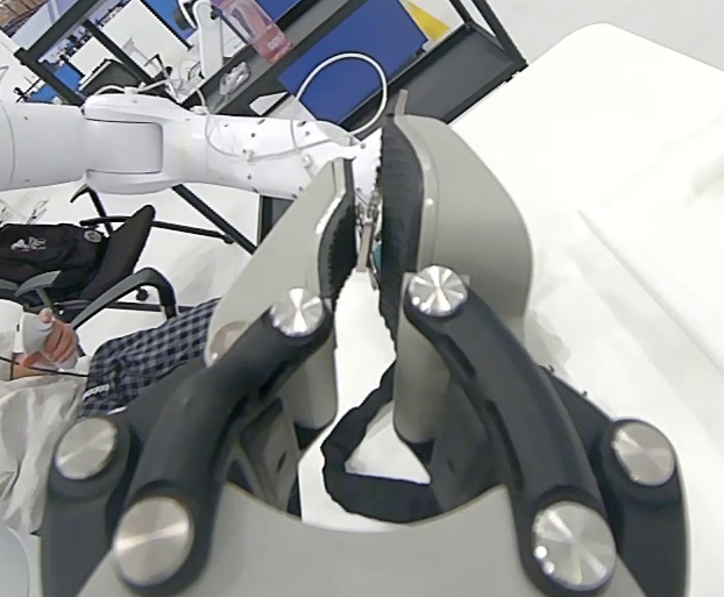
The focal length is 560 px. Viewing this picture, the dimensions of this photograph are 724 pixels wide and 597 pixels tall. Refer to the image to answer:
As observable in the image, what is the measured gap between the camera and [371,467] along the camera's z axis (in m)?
0.572

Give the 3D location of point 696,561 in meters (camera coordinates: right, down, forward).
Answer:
(0.203, 0.160, 0.365)

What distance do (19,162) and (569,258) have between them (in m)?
0.537

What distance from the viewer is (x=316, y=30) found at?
1.130 meters

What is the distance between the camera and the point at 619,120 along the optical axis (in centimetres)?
57.6

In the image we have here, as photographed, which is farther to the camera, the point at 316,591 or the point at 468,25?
the point at 468,25

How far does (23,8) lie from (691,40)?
6.069 m

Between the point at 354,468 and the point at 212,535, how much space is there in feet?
1.737

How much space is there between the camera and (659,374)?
434 mm

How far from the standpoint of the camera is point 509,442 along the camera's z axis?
0.072 metres

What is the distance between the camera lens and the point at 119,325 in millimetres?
2579

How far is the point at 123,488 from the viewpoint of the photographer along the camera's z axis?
0.073m

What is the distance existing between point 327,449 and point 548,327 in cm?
24.2

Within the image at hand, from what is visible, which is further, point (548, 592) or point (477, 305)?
point (477, 305)

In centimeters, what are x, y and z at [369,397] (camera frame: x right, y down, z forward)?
(0.6, 9.4, 60.6)

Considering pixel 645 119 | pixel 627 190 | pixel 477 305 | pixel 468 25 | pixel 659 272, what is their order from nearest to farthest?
pixel 477 305
pixel 659 272
pixel 627 190
pixel 645 119
pixel 468 25

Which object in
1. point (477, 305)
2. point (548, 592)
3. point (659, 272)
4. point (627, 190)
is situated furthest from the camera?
point (627, 190)

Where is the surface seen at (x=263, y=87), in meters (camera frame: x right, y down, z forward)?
(-0.236, -0.482, 1.222)

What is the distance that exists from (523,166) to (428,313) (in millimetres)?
611

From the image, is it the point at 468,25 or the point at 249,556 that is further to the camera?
the point at 468,25

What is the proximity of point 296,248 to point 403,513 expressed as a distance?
453mm

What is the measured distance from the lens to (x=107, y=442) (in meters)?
0.075

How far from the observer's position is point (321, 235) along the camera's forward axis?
4.09 inches
